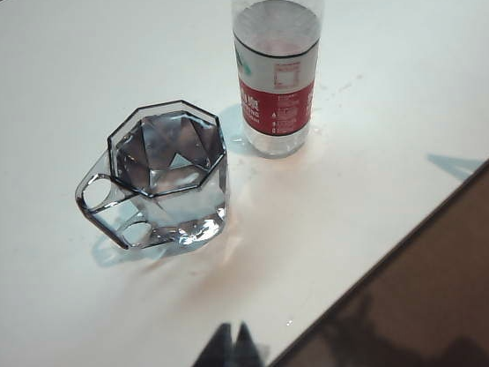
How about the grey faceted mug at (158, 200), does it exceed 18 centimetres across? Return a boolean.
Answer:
False
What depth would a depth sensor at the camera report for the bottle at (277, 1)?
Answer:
26.1 centimetres
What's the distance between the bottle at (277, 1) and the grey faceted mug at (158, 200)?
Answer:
15.1 centimetres
